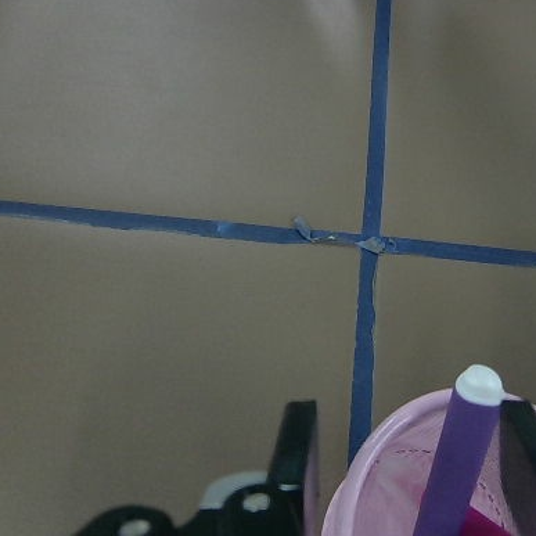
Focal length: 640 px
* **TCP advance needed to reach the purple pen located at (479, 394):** 3 centimeters
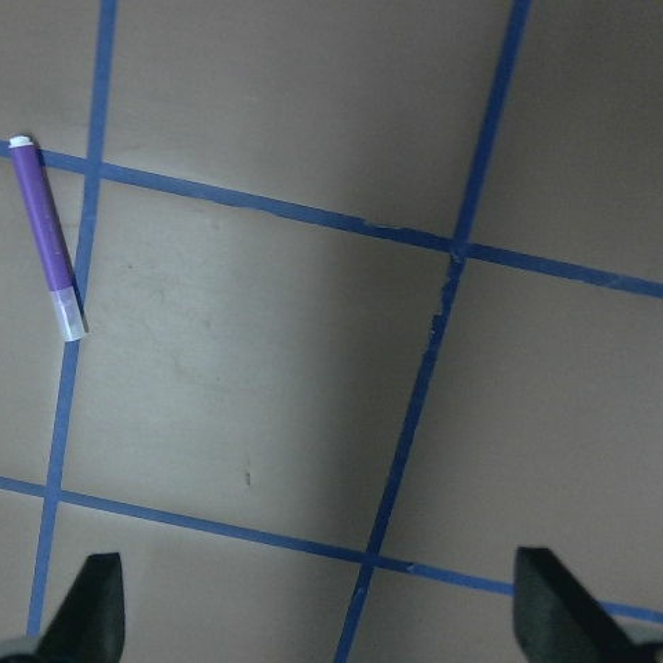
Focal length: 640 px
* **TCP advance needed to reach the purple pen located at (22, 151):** 26 centimeters
